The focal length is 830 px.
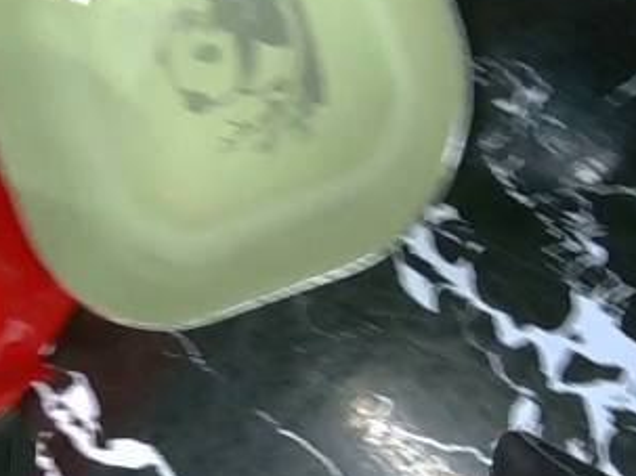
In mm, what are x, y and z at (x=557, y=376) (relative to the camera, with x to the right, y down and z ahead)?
(70, 41, 242)

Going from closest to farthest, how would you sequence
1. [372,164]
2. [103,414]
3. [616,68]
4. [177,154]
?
[616,68] < [372,164] < [177,154] < [103,414]

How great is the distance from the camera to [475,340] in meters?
0.249

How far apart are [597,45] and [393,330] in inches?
3.85

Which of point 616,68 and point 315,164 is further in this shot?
point 315,164

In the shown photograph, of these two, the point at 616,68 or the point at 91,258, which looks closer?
the point at 616,68

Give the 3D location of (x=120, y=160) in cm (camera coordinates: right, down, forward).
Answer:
(-6.5, -2.5, 27.2)

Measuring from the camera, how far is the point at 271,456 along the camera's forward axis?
10.90 inches

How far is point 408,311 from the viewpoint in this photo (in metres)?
0.255

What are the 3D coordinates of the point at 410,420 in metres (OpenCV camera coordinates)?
(0.029, 0.058, 0.259)

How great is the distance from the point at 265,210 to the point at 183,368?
0.218 feet

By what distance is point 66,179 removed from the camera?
0.868 feet

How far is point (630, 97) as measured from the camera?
0.229 meters

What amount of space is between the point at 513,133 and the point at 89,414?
0.593ft

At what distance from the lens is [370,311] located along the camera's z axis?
25.9cm

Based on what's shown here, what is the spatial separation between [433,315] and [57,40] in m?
0.150

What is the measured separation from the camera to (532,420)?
0.805 ft

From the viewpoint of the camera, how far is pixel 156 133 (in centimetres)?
27.2

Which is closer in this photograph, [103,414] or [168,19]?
[168,19]

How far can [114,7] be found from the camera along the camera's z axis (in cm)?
27.2

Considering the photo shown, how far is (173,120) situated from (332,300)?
7.8cm

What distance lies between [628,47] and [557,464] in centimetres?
14.3

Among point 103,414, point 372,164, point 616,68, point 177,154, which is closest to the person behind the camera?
point 616,68
